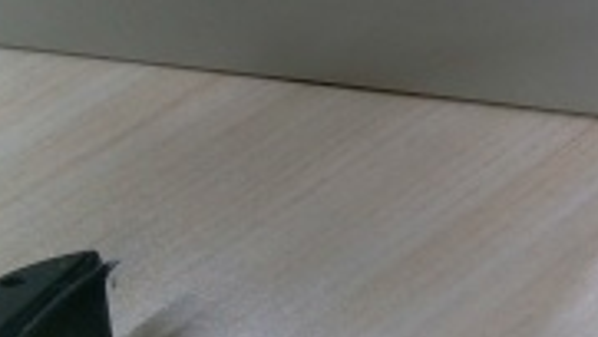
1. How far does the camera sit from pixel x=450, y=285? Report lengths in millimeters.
About 104 mm
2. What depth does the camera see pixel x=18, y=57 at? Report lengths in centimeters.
About 13.6 cm
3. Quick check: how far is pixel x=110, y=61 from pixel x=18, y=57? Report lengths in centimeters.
About 1.7 cm
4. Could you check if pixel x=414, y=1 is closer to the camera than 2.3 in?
No
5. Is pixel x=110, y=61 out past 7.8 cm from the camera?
Yes
